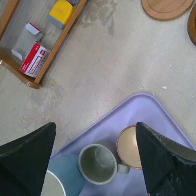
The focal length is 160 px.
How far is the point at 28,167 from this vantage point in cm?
9.5

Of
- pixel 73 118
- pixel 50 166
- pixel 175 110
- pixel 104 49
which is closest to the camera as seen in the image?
pixel 50 166

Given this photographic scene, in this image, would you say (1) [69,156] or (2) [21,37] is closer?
(1) [69,156]

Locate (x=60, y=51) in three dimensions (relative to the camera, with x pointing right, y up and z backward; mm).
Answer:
(-81, 103, -352)

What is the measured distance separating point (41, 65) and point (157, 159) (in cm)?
31.6

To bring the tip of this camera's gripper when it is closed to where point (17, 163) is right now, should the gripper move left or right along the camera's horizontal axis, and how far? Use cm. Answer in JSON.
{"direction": "left", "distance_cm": 3.9}

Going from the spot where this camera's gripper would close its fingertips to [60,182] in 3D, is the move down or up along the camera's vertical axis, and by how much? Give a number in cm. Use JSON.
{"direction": "down", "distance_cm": 9.1}

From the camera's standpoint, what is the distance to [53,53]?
32.9 centimetres

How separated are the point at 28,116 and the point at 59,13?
0.788 feet

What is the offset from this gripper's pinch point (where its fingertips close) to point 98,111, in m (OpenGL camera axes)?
(0.004, -0.002, -0.168)

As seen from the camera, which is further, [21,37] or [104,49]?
[21,37]

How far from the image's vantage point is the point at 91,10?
32.9 cm

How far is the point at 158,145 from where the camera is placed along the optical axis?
0.292 feet

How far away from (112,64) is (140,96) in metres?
0.08

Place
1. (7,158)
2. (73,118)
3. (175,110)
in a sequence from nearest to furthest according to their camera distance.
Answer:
(7,158), (175,110), (73,118)

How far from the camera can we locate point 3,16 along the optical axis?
0.38 metres

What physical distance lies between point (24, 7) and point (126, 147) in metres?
0.40

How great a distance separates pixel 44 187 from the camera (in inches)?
9.10

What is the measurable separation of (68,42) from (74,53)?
3.1 cm

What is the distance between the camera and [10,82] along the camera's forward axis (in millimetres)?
404

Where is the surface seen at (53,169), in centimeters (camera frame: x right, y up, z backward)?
(-6.6, -10.6, -23.6)

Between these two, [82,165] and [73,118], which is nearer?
[82,165]

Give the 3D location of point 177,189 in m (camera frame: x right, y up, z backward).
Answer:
(0.035, -0.040, -0.067)

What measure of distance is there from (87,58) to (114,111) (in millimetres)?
125

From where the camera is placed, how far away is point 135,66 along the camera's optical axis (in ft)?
0.96

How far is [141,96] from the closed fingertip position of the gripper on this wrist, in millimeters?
159

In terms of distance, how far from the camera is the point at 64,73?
34.8 cm
